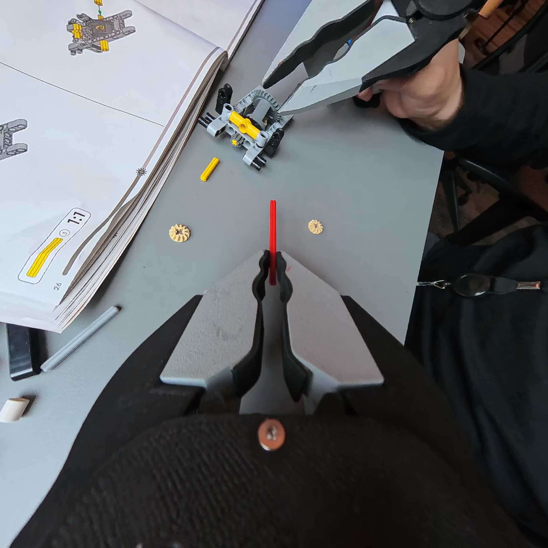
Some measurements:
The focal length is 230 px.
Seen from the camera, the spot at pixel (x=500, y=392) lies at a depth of 212 mm.
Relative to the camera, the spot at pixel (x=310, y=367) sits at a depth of 68 mm.
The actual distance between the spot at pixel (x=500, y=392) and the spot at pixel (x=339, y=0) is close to 349 mm.
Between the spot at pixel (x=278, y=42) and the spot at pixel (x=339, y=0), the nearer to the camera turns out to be the spot at pixel (x=339, y=0).
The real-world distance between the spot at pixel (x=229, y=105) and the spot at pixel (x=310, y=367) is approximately 194 mm.
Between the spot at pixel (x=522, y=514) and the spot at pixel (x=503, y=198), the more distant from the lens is the spot at pixel (x=503, y=198).
